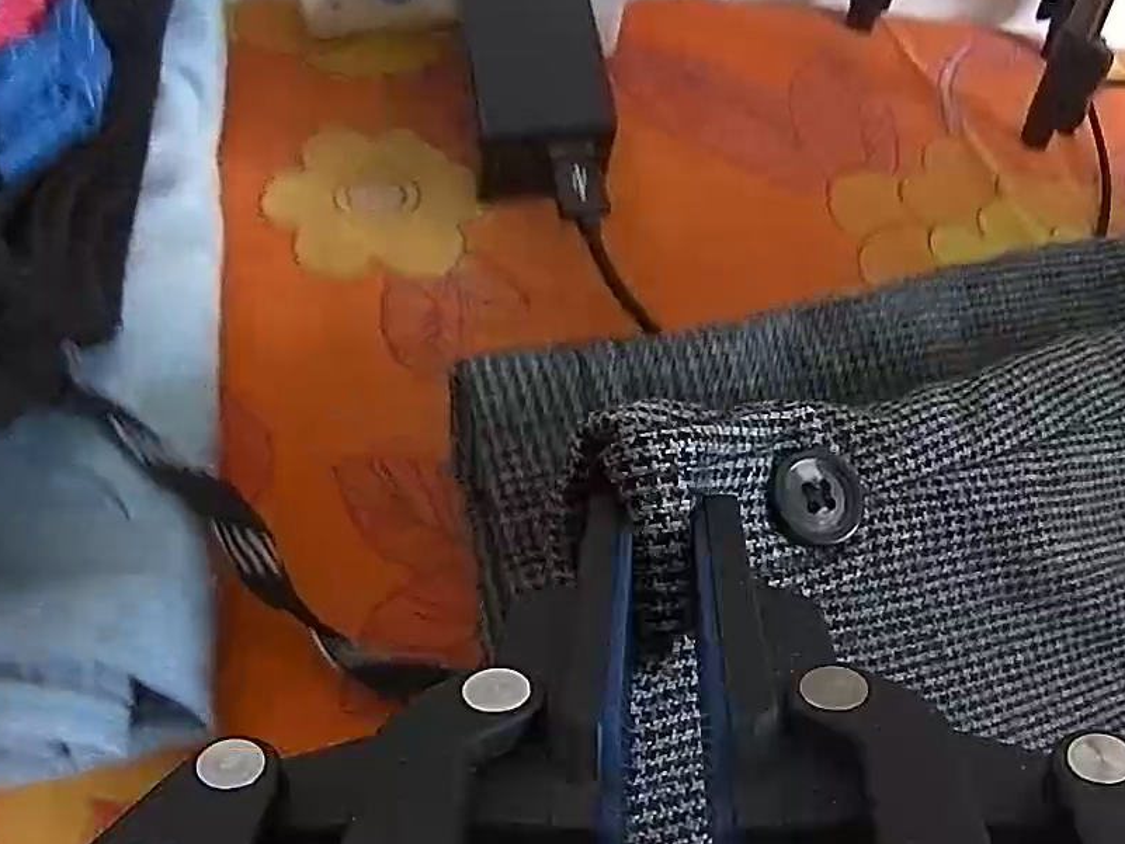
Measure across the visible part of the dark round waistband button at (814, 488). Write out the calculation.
Actual size ≈ 1.6 cm
Opposite edges: (814, 450), (814, 548)
Apparent size = 548 - 450 = 98 px
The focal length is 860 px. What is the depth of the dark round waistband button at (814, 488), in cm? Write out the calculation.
Distance = focal length × actual size / apparent size = 860 × 1.6 / 98 = 14.0 cm
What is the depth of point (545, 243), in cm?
24.1
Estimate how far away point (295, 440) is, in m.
0.188
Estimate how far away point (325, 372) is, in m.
0.202
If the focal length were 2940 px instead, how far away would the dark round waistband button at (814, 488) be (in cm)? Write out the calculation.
Distance = focal length × actual size / apparent size = 2940 × 1.6 / 98 = 48.0 cm
